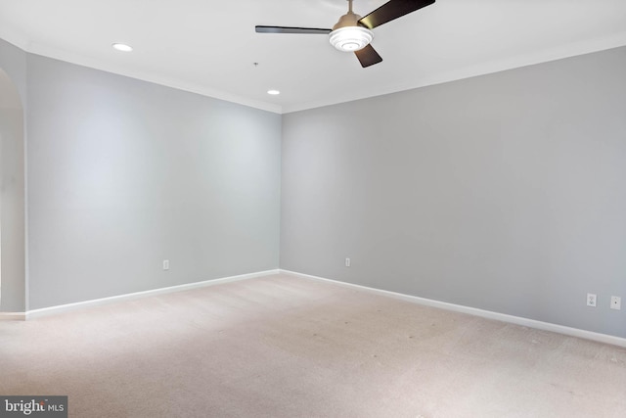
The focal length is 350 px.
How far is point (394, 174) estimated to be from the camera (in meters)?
4.55

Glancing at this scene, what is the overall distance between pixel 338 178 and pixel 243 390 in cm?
338

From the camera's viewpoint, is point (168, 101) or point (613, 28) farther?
point (168, 101)

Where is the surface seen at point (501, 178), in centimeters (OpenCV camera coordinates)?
(197, -32, 372)

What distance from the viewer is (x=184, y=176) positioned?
184 inches

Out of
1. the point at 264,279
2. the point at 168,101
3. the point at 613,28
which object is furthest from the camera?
the point at 264,279

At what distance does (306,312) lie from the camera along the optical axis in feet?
12.7

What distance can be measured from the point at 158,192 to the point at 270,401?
3139 mm

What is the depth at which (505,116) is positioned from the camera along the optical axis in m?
3.69

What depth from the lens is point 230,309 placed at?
3.92 m

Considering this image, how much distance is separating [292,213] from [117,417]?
3.95m

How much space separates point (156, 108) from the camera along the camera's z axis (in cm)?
437

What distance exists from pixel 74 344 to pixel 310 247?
3.24 metres

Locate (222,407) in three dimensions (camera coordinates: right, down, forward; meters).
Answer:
(-0.53, 1.17, 2.09)

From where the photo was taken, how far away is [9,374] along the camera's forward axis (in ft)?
7.89

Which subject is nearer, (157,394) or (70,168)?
(157,394)

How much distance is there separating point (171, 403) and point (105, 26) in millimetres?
3030

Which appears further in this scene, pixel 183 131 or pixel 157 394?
pixel 183 131

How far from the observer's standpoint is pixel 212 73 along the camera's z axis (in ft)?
13.8

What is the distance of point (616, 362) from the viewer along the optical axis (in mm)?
2764

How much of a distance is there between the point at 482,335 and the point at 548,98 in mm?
2355

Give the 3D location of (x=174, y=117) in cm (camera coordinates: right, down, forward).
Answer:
(-177, -116, 454)

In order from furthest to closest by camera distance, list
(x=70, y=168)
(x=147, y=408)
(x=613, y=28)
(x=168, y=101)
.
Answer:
(x=168, y=101), (x=70, y=168), (x=613, y=28), (x=147, y=408)
